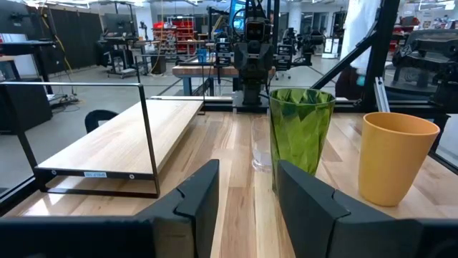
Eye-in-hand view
Report x, y, z in inches for the green tumbler, relative to the camera, with axes x right, y down, z forward. (3.4, -1.2, 11.1)
Compute the position of the orange cup relative to the camera in inches. Axis convention: x right, y down, z forward. (8.2, 0.2, 11.2)
